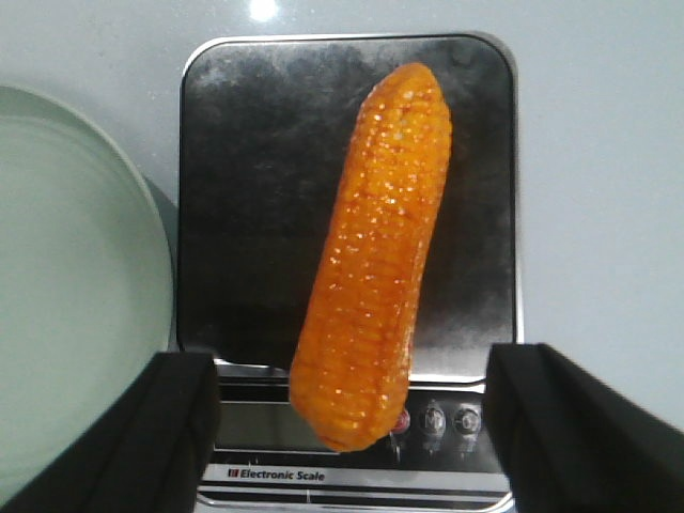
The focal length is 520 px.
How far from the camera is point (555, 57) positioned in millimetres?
246

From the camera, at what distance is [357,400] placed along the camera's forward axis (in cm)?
16.6

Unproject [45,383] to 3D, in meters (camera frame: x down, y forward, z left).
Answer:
(0.066, 0.250, 0.138)

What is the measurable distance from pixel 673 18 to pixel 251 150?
0.203 meters

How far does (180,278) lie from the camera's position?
0.706 ft

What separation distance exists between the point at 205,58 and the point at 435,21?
10.8cm

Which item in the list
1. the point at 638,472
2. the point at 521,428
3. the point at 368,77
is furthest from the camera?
the point at 368,77

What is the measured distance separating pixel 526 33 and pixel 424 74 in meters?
0.097

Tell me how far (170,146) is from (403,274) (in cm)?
14.6

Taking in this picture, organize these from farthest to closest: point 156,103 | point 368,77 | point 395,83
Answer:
1. point 156,103
2. point 368,77
3. point 395,83

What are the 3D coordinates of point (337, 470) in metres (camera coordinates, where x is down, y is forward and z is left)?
(0.095, 0.221, 0.001)

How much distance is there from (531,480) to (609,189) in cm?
18.9

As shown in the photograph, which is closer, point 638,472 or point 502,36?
point 638,472

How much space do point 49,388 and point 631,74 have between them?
30.7 cm

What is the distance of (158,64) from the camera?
25.9cm

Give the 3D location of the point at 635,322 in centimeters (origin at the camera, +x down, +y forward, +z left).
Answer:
(3.5, 23.7, -13.3)

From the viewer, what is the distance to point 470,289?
20.6cm

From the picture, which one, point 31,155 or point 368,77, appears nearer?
point 368,77

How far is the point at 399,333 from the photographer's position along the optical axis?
16.9 centimetres

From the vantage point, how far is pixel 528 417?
9.2 cm

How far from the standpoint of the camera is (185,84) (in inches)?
8.61

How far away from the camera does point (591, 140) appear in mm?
243

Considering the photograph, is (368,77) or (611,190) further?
(611,190)
